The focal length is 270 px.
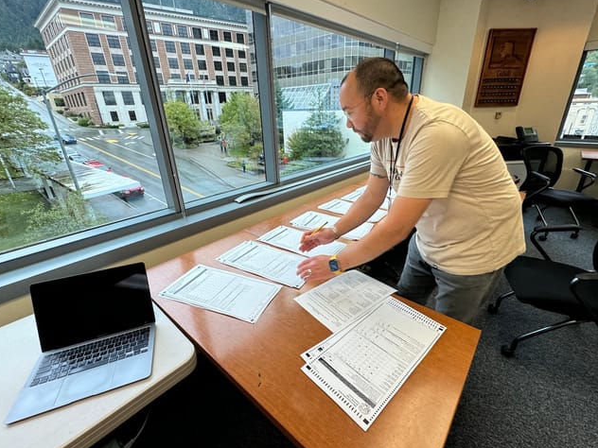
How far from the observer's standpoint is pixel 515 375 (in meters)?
1.47

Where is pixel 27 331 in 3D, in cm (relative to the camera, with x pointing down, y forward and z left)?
(36, 93, 92)

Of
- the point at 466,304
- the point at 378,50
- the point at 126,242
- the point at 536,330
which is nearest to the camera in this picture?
the point at 466,304

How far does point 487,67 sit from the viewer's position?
3.49m

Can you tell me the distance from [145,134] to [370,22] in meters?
2.14

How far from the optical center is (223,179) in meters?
1.92

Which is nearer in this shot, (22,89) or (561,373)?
(22,89)

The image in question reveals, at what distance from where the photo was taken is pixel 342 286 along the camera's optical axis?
3.42 ft

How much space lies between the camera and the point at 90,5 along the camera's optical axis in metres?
1.21

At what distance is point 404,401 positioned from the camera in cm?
65

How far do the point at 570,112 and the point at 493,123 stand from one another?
961 mm

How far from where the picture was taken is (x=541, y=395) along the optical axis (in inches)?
53.7

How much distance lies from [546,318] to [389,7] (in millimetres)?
2938

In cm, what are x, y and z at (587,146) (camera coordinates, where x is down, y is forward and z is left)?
(-105, 354, -389)

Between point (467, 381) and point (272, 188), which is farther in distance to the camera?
point (272, 188)

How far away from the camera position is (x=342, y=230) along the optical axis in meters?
1.32

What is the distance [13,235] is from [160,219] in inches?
22.9

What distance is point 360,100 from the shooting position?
3.10 ft

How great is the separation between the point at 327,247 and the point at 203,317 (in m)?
0.66

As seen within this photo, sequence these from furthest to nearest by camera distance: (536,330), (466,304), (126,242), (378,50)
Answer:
(378,50)
(536,330)
(126,242)
(466,304)

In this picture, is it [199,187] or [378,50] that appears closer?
[199,187]

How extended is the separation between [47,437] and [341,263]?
0.86 meters

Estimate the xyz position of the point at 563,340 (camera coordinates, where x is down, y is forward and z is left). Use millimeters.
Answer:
(732, 1656, -1657)
